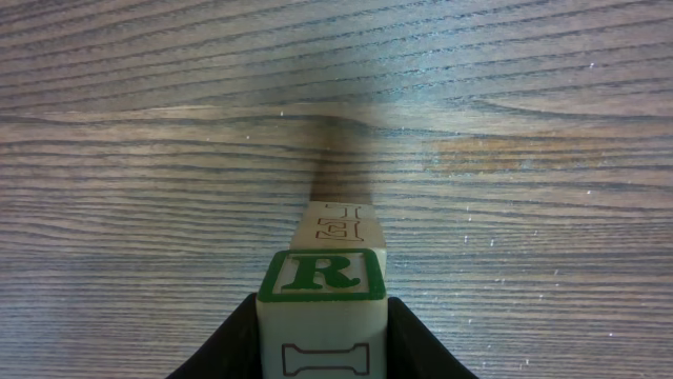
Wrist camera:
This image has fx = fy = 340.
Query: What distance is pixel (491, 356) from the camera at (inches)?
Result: 6.9 inches
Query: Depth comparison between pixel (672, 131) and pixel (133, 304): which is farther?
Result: Pixel (133, 304)
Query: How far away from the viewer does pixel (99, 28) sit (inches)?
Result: 5.9 inches
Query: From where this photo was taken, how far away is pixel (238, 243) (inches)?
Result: 6.7 inches
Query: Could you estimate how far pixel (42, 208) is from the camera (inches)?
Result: 6.7 inches
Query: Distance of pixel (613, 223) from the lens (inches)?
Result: 6.3 inches
